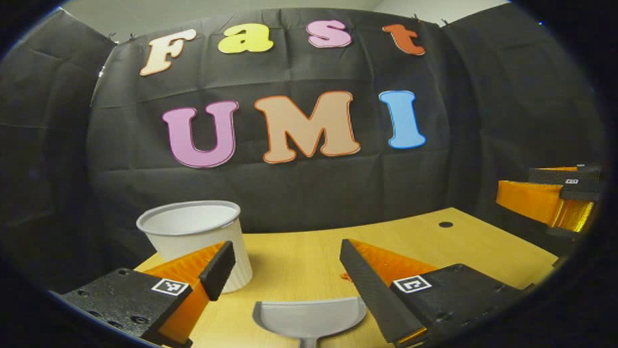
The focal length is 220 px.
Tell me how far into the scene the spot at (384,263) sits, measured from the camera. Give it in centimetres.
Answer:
9.4
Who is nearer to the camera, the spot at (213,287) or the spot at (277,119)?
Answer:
spot at (213,287)
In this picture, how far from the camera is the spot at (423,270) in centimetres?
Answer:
8.2
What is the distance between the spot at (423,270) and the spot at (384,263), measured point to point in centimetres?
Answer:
2.1
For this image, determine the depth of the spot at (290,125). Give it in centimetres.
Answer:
62.3
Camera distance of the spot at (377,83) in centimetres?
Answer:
63.6
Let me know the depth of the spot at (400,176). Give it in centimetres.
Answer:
68.8
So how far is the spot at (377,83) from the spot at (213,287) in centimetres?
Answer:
74.3
